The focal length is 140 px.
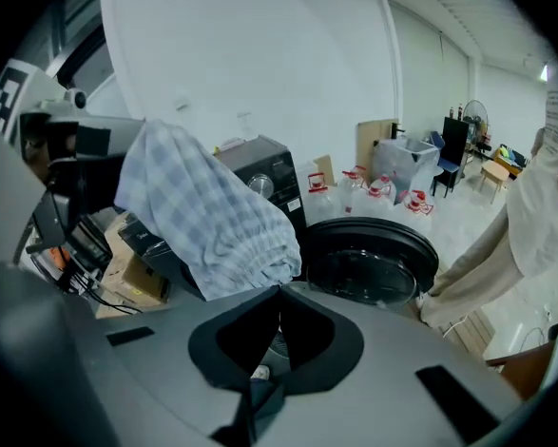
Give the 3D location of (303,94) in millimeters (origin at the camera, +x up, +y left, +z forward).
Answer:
(949, -179, 823)

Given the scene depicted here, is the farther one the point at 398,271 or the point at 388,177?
the point at 388,177

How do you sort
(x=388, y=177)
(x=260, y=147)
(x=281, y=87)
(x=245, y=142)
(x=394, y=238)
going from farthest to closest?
1. (x=388, y=177)
2. (x=281, y=87)
3. (x=245, y=142)
4. (x=260, y=147)
5. (x=394, y=238)

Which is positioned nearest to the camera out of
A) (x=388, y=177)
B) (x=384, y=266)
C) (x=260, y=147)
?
(x=384, y=266)

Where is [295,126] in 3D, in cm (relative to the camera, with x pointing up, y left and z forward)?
(74.7, -12.3, 97.2)

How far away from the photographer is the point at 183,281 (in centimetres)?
50.2

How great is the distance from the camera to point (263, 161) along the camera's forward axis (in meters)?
0.317

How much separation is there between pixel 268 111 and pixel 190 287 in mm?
1165

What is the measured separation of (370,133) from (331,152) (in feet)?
1.572

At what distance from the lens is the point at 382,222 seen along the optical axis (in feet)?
0.874

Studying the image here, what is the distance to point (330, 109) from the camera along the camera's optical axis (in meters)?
0.928

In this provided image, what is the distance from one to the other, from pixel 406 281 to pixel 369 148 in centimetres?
142.7

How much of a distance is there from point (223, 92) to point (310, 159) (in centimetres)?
85.1

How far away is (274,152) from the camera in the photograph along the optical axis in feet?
1.085

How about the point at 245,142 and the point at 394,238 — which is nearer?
the point at 394,238

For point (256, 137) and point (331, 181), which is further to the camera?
point (331, 181)

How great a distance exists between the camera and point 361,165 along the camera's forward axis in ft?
4.316

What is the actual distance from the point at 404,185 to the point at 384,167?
0.280 metres

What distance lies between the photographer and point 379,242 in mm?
273

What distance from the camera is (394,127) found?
1.051 m

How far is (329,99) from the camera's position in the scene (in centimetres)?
87.1

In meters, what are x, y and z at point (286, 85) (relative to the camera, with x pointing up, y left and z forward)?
(0.972, -0.049, 0.759)

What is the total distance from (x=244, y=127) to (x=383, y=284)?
2.665 feet
